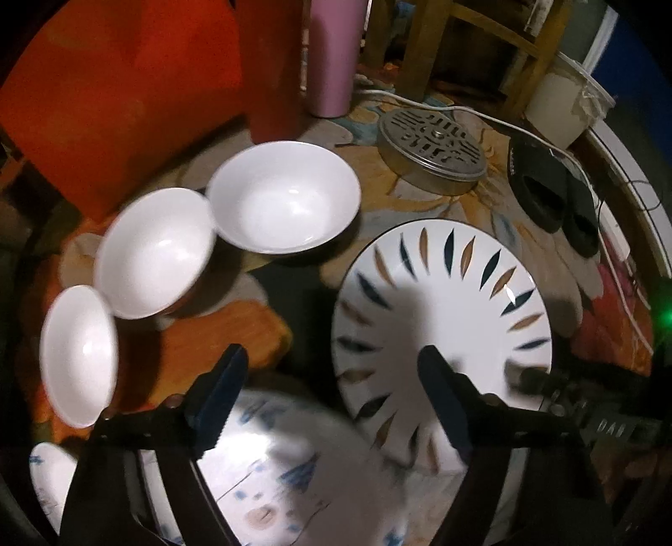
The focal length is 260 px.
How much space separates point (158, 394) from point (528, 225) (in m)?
0.437

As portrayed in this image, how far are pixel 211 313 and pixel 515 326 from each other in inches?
10.38

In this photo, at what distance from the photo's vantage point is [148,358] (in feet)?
0.529

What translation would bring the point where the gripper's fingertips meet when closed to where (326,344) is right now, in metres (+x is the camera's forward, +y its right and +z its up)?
(0.055, -0.006, -0.012)

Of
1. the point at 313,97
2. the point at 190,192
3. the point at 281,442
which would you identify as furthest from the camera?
the point at 313,97

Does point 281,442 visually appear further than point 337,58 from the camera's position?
No

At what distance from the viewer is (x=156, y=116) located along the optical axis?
0.551 ft

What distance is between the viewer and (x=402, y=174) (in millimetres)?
257

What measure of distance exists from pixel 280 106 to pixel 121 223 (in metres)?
0.192

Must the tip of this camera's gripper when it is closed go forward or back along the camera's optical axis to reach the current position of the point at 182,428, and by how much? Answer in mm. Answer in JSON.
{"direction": "back", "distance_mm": 71}

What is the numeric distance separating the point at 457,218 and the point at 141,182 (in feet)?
1.175

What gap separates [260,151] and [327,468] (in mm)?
250

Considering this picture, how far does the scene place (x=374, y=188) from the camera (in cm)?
25.1

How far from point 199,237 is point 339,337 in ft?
0.410

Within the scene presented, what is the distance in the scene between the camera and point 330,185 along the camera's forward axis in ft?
0.659

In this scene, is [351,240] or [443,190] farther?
[443,190]

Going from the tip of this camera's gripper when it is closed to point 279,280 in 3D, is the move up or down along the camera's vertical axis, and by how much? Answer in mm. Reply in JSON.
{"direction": "up", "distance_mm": 35}

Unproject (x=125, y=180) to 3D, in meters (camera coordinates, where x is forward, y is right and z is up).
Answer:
(0.195, -0.227, 0.108)

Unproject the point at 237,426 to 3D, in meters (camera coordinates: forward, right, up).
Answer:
(0.144, -0.065, -0.098)

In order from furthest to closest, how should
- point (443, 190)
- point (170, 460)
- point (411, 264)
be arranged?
point (443, 190) → point (411, 264) → point (170, 460)

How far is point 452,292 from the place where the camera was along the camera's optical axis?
207 millimetres

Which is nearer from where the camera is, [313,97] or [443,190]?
[443,190]

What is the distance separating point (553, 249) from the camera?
25.5cm

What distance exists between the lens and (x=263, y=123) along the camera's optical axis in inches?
9.31

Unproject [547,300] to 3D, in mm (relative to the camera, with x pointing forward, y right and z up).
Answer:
(221, 242, -23)

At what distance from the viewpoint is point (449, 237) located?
208 millimetres

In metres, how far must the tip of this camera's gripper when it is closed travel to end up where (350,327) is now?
0.042
